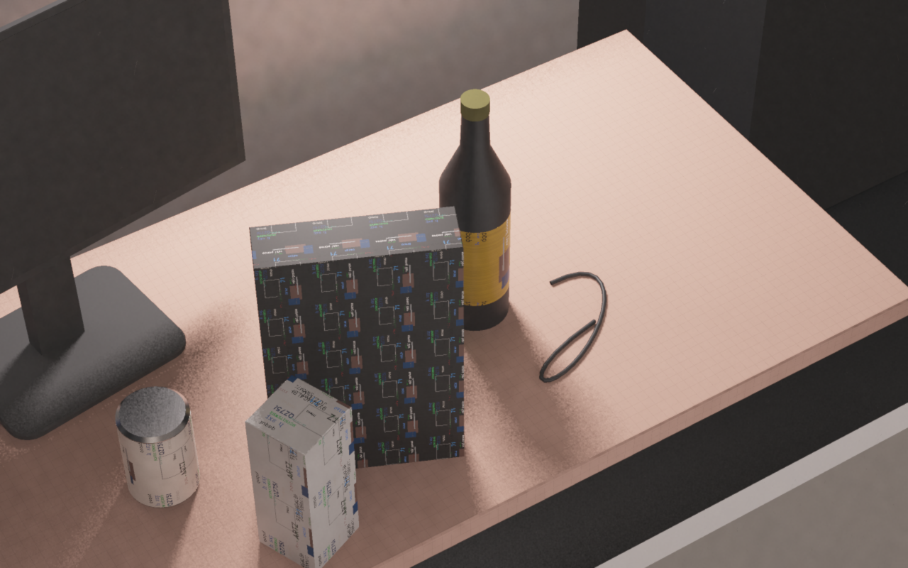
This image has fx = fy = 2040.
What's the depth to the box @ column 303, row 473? Roughly 1.90 m.
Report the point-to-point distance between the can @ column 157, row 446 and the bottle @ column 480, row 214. Roughly 0.41 m.
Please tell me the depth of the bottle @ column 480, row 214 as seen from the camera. Roughly 2.11 m.
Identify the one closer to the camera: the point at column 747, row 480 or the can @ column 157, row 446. The can @ column 157, row 446.
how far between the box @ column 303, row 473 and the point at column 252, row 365 Roughly 0.33 m.
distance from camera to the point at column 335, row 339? Roughly 1.96 m.
